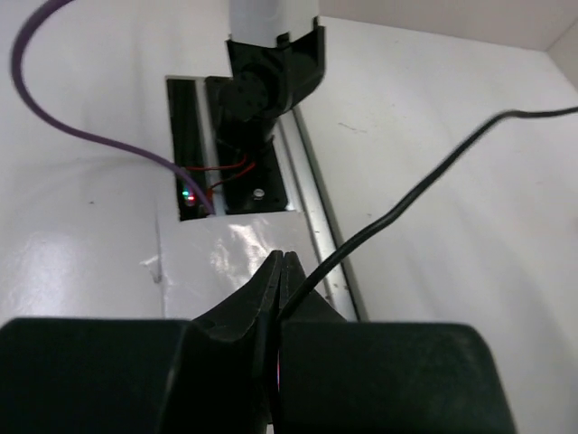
Depth estimate for the spot at pixel x=422, y=155, please. In millimetres, please. Leave out the unit.
=> 508
what is distance of the spot at pixel x=50, y=263 to the camera
In millimetres, please. Leave out the unit.
=> 294
Give an estimate of the distance between the spot at pixel x=177, y=43 and the spot at pixel x=382, y=180. In millimetres, please. Leave out the unit.
=> 328
I'd like the distance from the camera to the spot at pixel x=328, y=108. In millimetres, please. Leave out the unit.
=> 502
How much distance separates the camera from the spot at pixel x=382, y=180? In millimetres, please. Leave out the unit.
=> 460
How far away from the viewer does the spot at pixel x=212, y=218 sit? In millimetres, please. Leave out the unit.
=> 355
How do the spot at pixel x=311, y=232 and the spot at pixel x=177, y=43 compare, which is closer to the camera?
=> spot at pixel x=311, y=232
